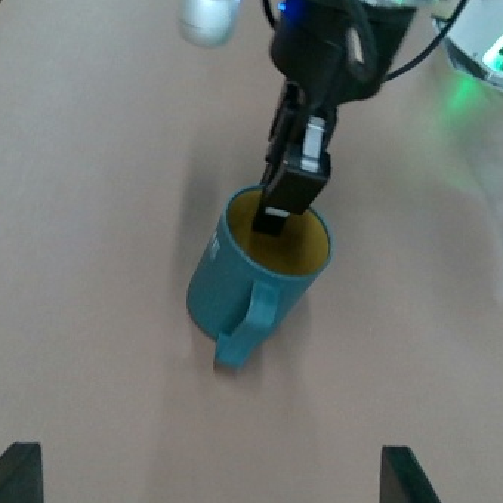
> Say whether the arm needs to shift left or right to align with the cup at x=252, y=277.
right
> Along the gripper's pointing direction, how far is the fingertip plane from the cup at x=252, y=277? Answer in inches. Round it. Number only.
8
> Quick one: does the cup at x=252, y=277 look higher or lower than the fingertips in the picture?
higher
